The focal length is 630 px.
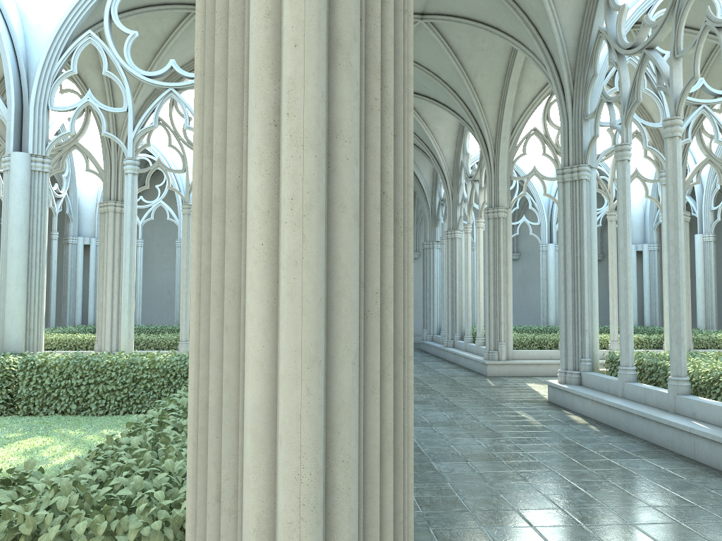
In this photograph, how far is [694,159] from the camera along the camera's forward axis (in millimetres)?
21543

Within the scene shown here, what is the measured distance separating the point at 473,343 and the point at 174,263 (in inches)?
568

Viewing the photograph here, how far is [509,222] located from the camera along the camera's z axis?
1537cm

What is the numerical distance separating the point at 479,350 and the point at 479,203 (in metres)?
3.99

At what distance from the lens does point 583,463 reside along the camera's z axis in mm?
6642

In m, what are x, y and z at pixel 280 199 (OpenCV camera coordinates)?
(-0.23, -0.20, 1.78)

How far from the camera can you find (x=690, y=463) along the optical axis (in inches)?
263

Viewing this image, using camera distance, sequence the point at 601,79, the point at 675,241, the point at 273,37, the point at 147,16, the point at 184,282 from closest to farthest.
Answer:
the point at 273,37 → the point at 675,241 → the point at 601,79 → the point at 147,16 → the point at 184,282

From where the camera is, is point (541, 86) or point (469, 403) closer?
point (469, 403)

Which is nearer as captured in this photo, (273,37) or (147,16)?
(273,37)

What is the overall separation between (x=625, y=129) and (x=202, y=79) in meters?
8.63

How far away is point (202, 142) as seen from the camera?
196 centimetres

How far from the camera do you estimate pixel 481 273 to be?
669 inches

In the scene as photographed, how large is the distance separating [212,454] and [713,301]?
2197 cm

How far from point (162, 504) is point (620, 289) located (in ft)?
26.7

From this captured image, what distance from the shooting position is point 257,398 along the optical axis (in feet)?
5.75

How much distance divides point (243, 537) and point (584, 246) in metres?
9.71

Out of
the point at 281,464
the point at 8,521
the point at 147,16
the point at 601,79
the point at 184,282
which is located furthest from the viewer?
the point at 184,282

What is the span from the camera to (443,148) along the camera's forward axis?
1949 cm

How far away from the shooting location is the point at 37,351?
9.98 meters

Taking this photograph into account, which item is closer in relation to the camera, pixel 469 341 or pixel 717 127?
pixel 717 127

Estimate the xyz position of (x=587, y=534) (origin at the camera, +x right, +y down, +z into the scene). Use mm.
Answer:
(1664, 1939, 4591)

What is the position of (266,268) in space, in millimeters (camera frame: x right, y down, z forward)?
(-268, -5, 1766)
